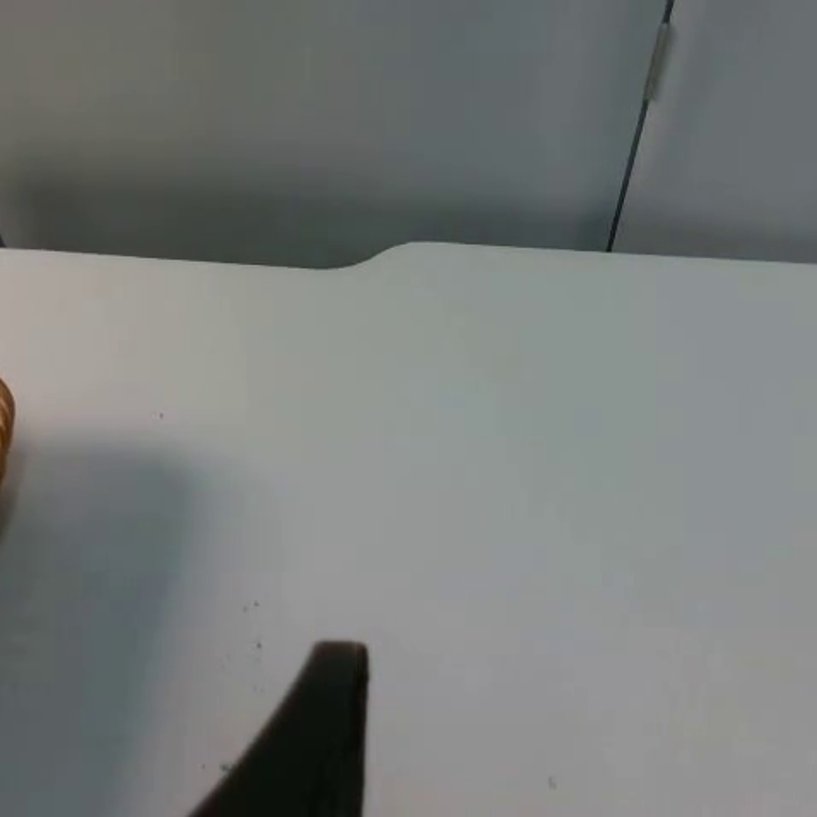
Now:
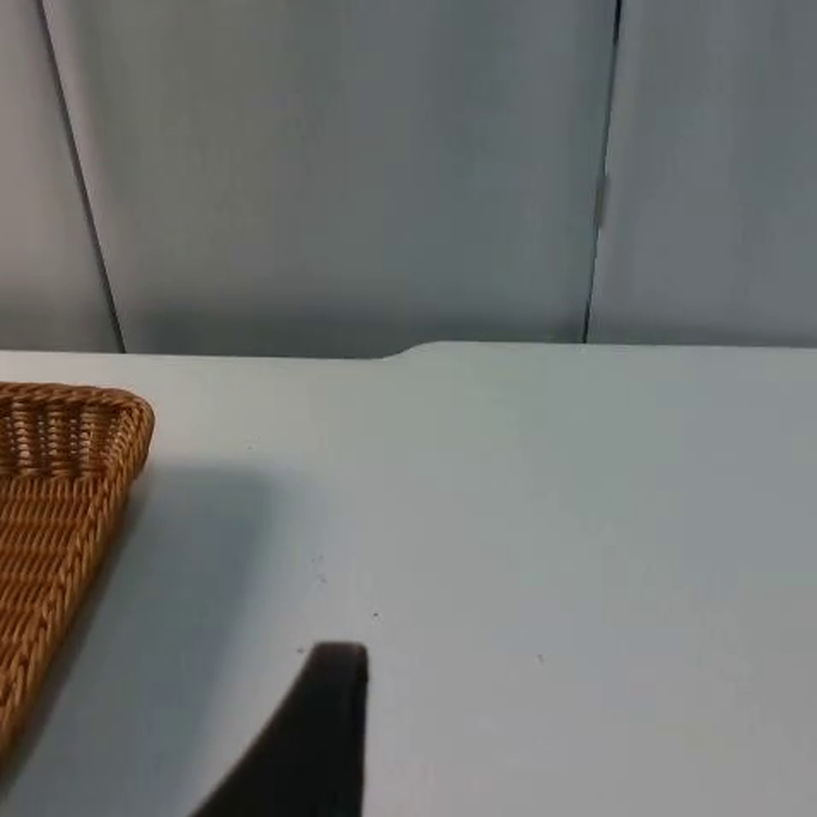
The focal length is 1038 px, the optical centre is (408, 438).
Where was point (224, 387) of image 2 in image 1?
[126, 308]
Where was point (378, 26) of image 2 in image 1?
out of view
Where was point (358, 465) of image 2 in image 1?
[305, 450]
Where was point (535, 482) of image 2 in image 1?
[542, 485]
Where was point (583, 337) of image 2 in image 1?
[609, 241]
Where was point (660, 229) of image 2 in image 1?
[734, 106]
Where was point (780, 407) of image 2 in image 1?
out of view
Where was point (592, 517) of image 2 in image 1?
[616, 546]
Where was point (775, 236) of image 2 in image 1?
out of view
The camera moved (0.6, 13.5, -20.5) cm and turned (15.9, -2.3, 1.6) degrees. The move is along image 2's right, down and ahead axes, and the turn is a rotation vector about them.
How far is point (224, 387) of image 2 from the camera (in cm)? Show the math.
Match in image 1: (126, 308)
Lens distortion: small
With the camera's turn undone = (126, 308) rotated by (-15.9, 2.3, -1.6) degrees = (170, 605)
Shift in y = 605 − 387 = 218 px
Pixels from centre = 605 − 438 = 167 px
Depth = (focal length × move down − pixels from centre × move ahead) ÷ shift = (1038 × 13.5 − 167 × (-20.5)) ÷ 218 = (14013 − (-3423.5)) ÷ 218 = 17436.5 ÷ 218 = 80.0 cm
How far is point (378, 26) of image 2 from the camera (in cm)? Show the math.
Match in image 1: out of view, so can't triangulate
Depth ≈ 71.3 cm
